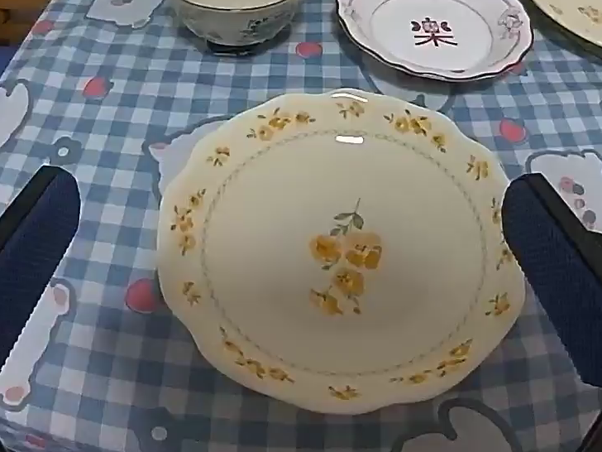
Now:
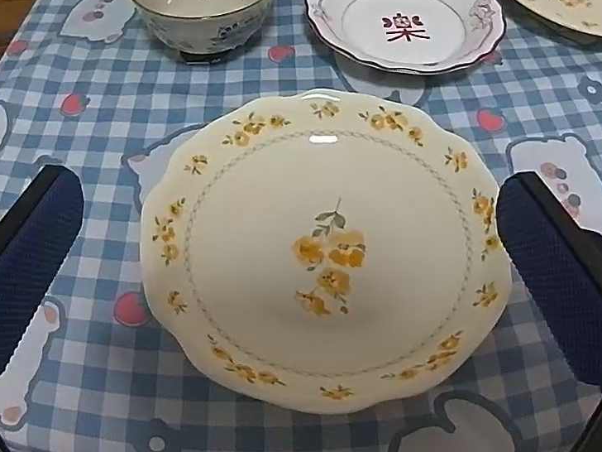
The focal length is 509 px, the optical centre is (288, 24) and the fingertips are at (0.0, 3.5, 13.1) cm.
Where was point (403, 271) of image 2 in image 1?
[418, 275]
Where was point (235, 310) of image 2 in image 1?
[248, 303]
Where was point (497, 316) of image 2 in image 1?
[508, 327]
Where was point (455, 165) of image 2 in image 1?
[476, 173]
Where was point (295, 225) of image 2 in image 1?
[313, 223]
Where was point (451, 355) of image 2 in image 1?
[461, 363]
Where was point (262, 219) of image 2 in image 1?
[281, 215]
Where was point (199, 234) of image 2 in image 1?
[217, 225]
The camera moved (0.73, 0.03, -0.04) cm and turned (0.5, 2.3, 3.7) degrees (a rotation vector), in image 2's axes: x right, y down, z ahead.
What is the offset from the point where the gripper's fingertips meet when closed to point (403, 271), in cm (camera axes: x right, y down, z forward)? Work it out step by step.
Same point in image 1: (418, 275)
Lens distortion: too large to triangulate
Depth: about 26.8 cm
Right of the camera: about 6.7 cm
Down from the camera: about 14.4 cm
From the fingertips = (right, down, depth) - fingertips = (6.7, 14.4, 26.8) - (0.0, 3.5, 13.1) = (6.7, 10.9, 13.7) cm
Would the fingertips close on that exact spot? no
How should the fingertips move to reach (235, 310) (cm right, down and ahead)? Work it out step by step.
Same point in image 1: (248, 303)
Lens distortion: too large to triangulate
Depth: about 24.9 cm
Right of the camera: about -3.0 cm
Down from the camera: about 15.8 cm
From the fingertips = (right, down, depth) - fingertips = (-3.0, 15.8, 24.9) - (0.0, 3.5, 13.1) = (-3.0, 12.3, 11.8) cm
Would the fingertips close on that exact spot? no
